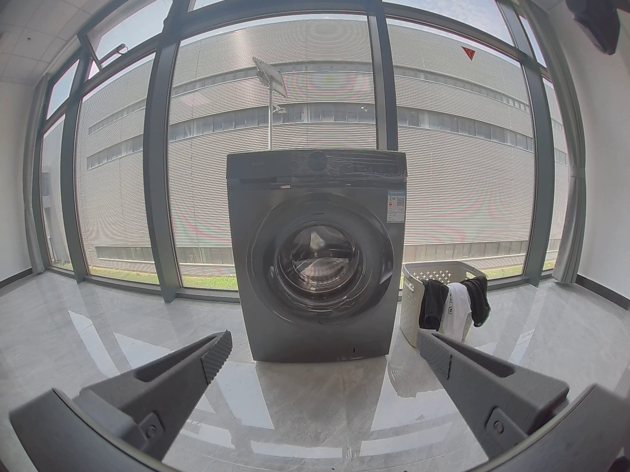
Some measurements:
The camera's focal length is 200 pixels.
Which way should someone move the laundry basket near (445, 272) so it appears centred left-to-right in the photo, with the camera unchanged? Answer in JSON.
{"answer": "left"}

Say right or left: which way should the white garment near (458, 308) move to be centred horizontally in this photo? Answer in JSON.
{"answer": "left"}

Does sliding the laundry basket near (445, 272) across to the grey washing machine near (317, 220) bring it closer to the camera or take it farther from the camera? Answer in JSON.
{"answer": "closer"}

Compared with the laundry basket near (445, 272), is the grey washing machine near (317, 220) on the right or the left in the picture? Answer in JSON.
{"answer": "left"}

